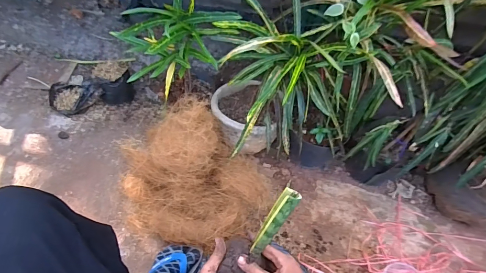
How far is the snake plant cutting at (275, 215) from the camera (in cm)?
45.3
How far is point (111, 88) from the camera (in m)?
1.010
